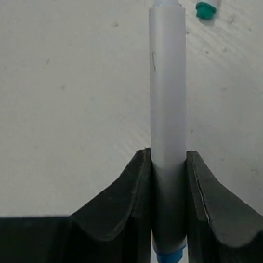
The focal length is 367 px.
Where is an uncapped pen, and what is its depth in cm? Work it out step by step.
Pixel: (166, 76)
Edges: (150, 105), (185, 105)
Size in the image = 185 − 150 = 35 px
Actual size ≈ 1.2 cm
Distance from the camera = focal length × actual size ÷ size in the image = 367 × 1.2 ÷ 35 = 12.6 cm
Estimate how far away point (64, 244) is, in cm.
3.7
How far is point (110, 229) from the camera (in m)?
0.073
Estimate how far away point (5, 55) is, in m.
0.273
